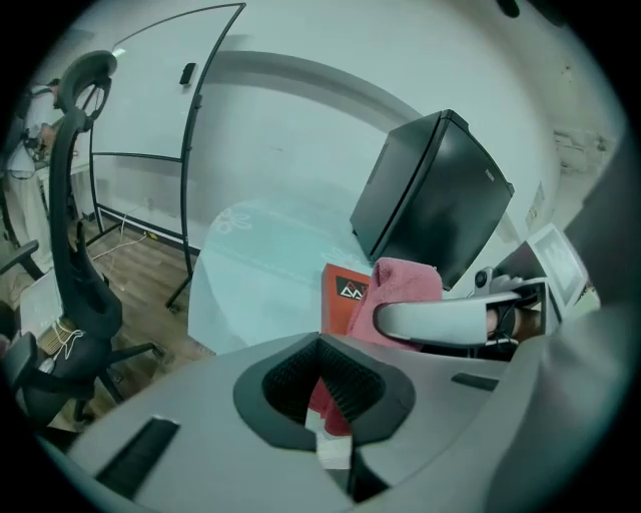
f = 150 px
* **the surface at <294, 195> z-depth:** 34.8 in
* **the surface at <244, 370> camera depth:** 2.1 in
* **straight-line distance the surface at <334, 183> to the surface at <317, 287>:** 29.9 in
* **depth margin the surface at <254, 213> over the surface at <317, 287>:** 6.7 in
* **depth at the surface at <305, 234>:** 18.1 in
